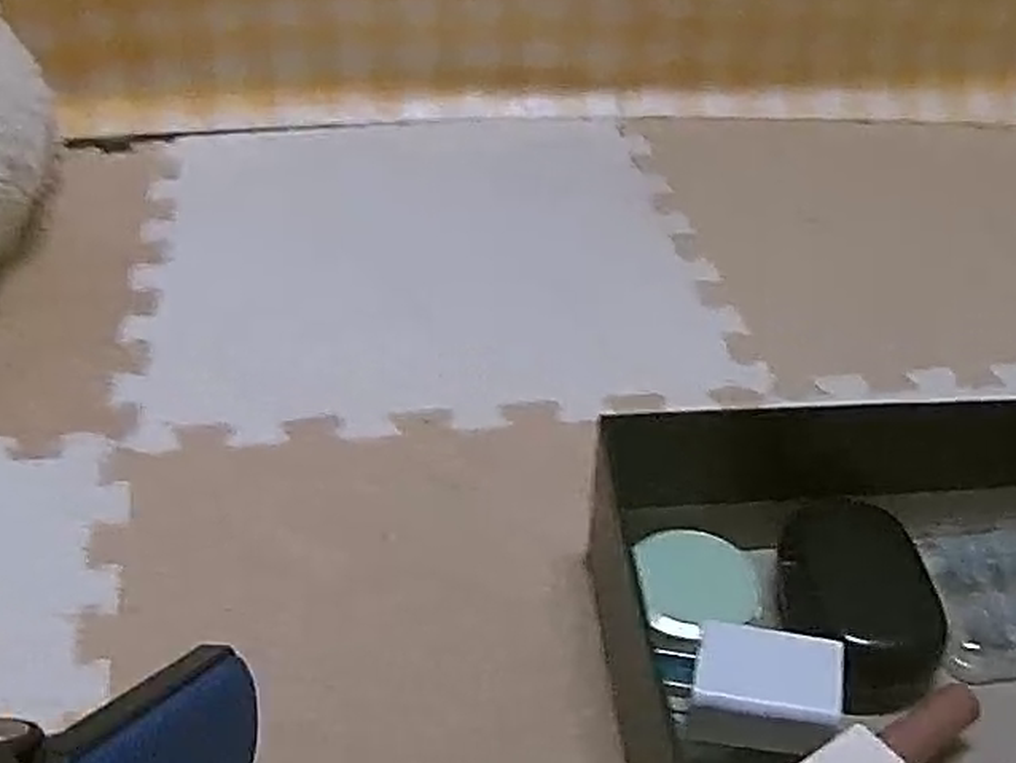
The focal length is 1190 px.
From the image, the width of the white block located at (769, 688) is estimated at 0.047 meters.
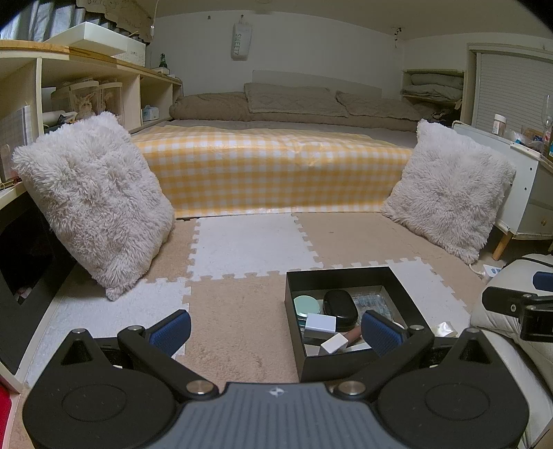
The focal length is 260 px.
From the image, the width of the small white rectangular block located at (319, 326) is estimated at 0.046 meters.
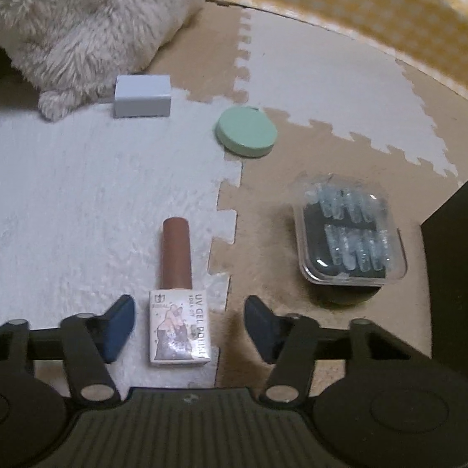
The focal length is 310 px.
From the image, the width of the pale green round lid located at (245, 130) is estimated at 0.049 meters.
